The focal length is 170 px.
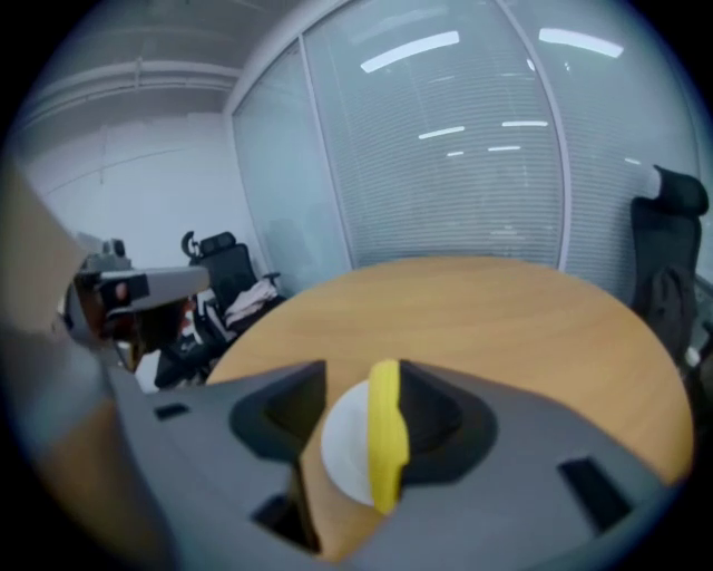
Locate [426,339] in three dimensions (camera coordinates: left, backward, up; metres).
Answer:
(-0.122, -0.285, -0.105)

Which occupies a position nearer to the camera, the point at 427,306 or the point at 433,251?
the point at 427,306

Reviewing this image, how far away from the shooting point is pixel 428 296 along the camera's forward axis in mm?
429

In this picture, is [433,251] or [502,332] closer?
[502,332]

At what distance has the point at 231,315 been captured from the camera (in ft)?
4.009

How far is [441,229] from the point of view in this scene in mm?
698

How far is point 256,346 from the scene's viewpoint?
0.350m

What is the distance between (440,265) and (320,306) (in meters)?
0.474

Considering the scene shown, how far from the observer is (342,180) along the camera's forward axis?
84.4 cm

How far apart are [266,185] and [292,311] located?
125.4 centimetres

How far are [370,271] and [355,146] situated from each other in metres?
0.646

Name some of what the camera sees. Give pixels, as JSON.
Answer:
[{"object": "plate", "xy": [343, 441]}, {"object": "corn cob", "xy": [386, 428]}]

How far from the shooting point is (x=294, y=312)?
483 millimetres

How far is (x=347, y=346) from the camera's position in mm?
311

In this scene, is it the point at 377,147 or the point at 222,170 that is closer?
the point at 377,147

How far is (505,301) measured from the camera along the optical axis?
12.67 inches

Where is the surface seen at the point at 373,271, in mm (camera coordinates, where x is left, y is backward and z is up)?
(-63, -707, 44)

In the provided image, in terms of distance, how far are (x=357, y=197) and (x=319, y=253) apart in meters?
0.500
